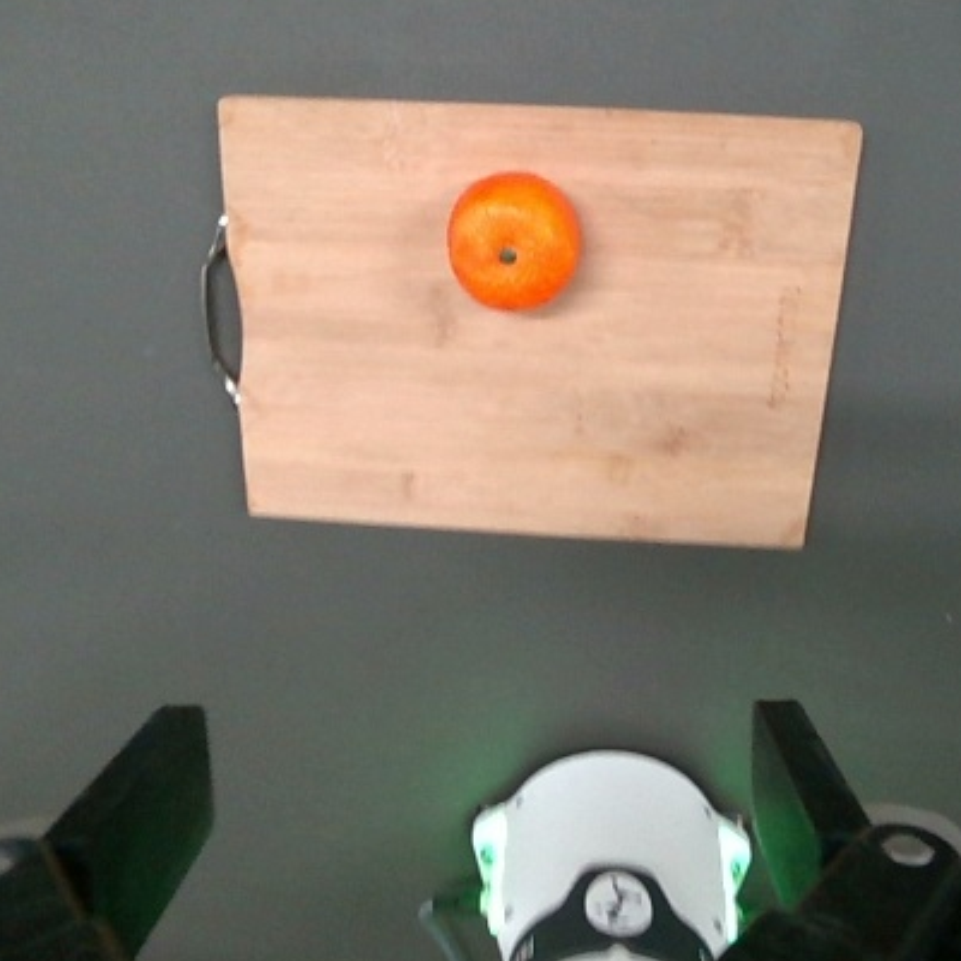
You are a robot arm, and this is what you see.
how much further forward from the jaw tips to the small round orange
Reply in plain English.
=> Ignoring sideways offset, the small round orange is ahead of the fingertips along the tool axis by 28.7 centimeters.
